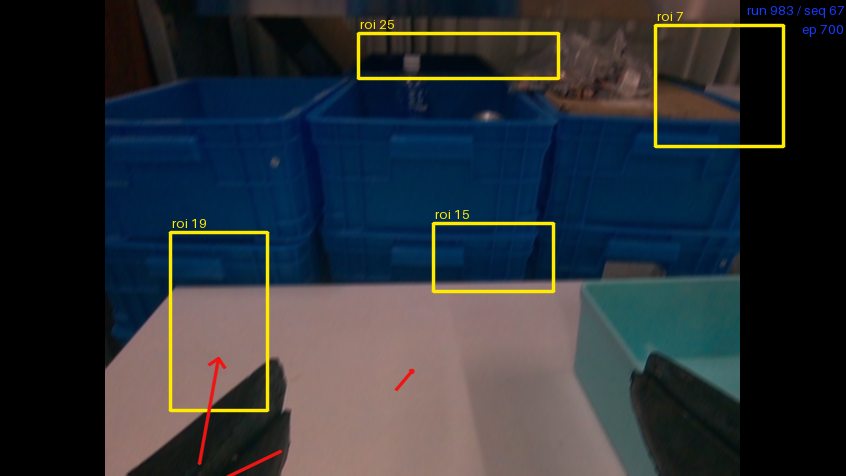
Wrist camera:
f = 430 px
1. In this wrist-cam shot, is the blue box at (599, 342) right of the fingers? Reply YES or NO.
YES
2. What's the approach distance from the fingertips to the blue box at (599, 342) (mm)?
212 millimetres
